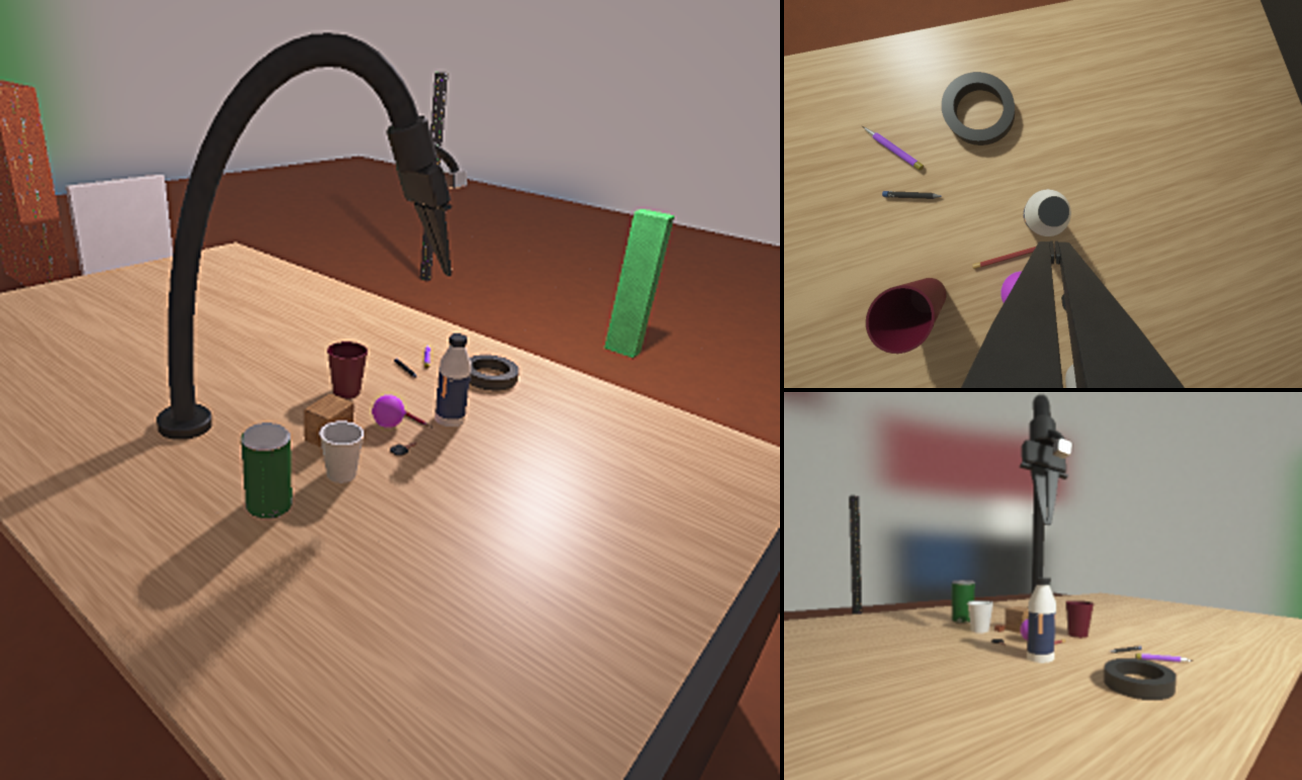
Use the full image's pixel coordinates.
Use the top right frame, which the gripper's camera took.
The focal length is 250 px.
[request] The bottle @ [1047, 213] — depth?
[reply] Estimated at 23.8cm.
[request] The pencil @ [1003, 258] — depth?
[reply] Estimated at 37.8cm.
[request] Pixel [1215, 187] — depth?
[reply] Estimated at 43.3cm.
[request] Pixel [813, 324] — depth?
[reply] Estimated at 35.0cm.
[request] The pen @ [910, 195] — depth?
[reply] Estimated at 37.2cm.
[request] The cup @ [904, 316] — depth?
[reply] Estimated at 33.6cm.
